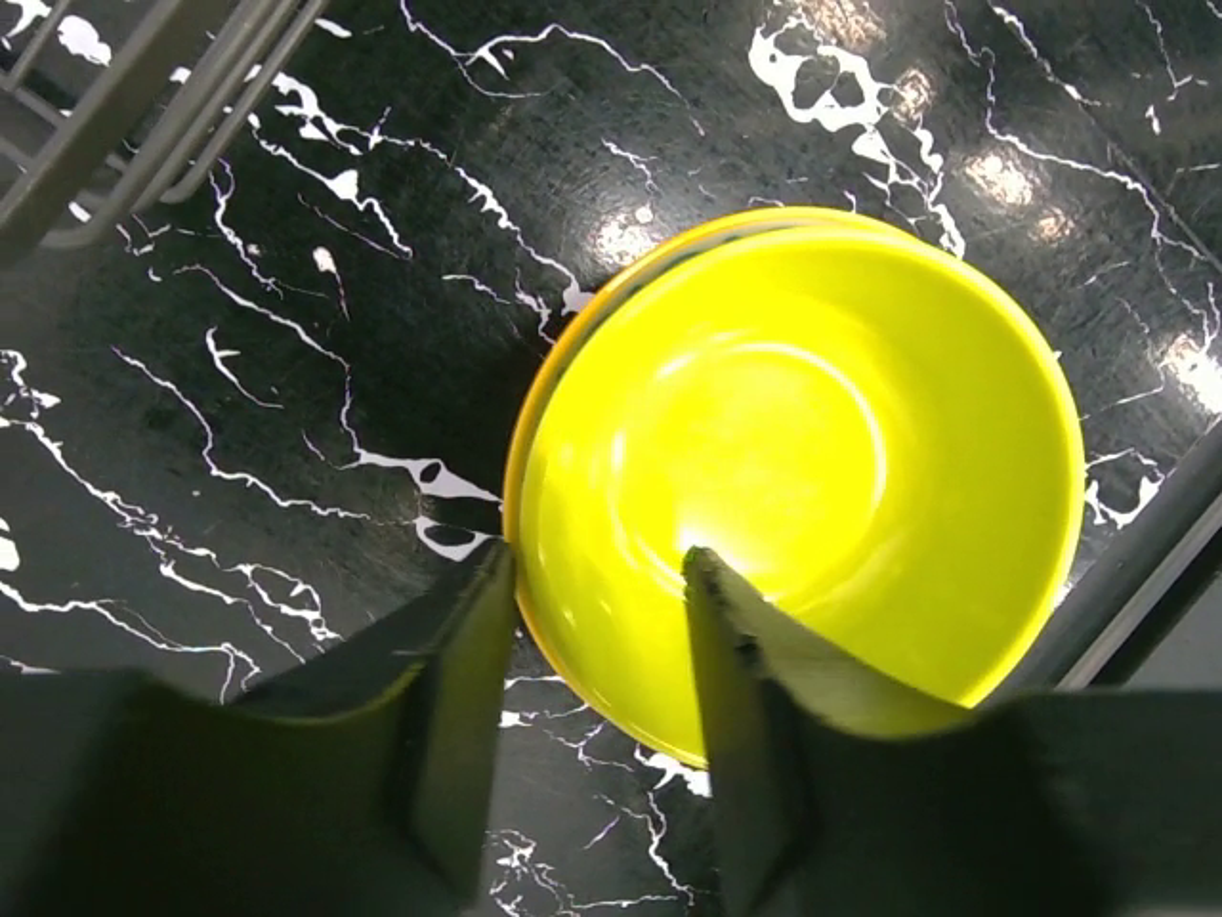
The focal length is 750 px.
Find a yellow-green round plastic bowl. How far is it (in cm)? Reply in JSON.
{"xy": [799, 392], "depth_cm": 18.0}
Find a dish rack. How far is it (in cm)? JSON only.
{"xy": [86, 161], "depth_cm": 9.6}
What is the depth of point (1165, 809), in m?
0.033
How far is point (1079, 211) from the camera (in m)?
0.231
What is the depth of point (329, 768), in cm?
6.4
